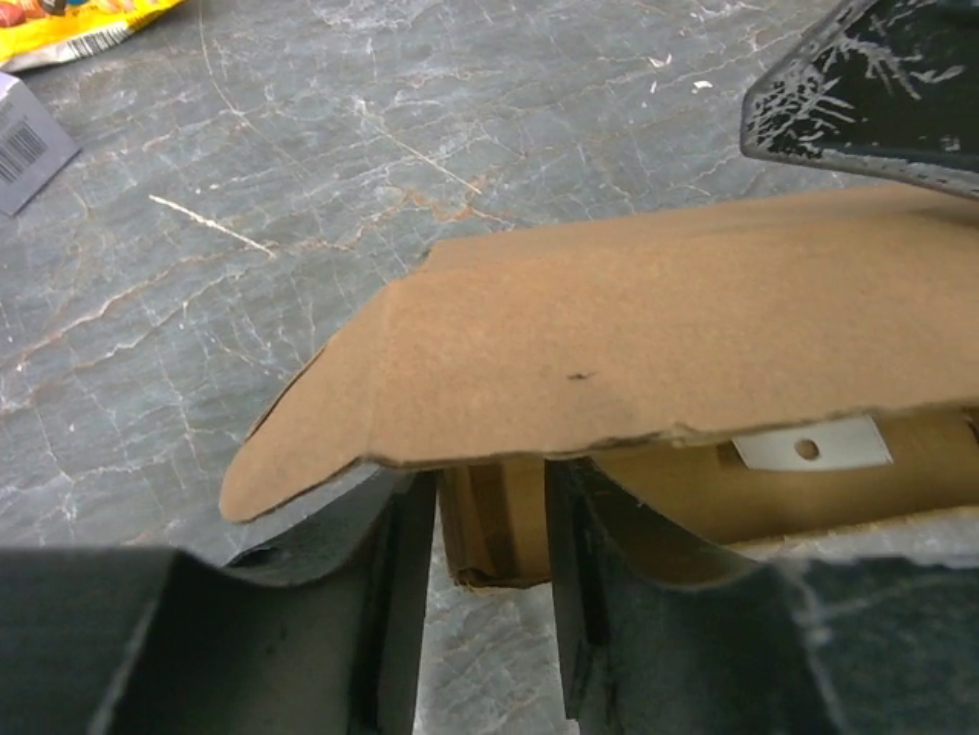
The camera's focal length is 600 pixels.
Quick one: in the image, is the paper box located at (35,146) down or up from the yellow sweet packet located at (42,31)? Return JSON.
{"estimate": "down"}
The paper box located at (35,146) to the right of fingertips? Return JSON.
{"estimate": false}
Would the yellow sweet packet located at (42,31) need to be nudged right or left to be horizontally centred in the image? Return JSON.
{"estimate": "right"}
